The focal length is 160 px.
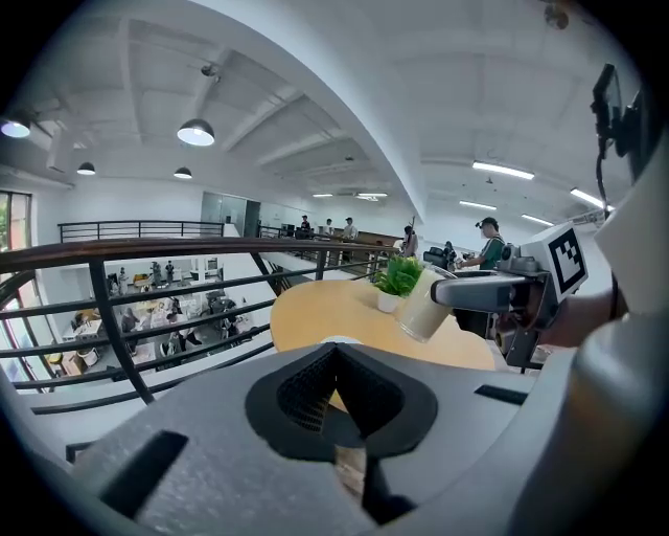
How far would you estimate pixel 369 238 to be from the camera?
6.192 m

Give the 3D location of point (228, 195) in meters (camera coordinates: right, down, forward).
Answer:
(-3.876, -2.610, 4.829)

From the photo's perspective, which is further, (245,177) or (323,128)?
(245,177)

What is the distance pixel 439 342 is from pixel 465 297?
1.812ft

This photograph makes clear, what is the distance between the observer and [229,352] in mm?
1006

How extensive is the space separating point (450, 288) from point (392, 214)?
20.976ft

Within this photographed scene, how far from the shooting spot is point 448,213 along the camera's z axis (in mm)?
5068

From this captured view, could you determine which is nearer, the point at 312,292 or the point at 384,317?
the point at 384,317

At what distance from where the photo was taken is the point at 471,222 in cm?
465.0

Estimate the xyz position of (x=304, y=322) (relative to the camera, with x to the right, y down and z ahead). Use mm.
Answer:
(-106, 197, 532)

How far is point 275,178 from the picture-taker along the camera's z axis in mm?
6020

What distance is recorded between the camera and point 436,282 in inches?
5.50

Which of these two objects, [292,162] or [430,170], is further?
[292,162]

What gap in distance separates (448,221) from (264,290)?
259.08 inches

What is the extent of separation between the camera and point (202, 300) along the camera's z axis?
440.5 centimetres

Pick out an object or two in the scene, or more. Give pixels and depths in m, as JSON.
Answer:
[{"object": "held cup", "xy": [423, 308], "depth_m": 0.151}]

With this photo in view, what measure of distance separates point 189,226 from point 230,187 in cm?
196.6

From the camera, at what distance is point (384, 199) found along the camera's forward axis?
19.366 ft
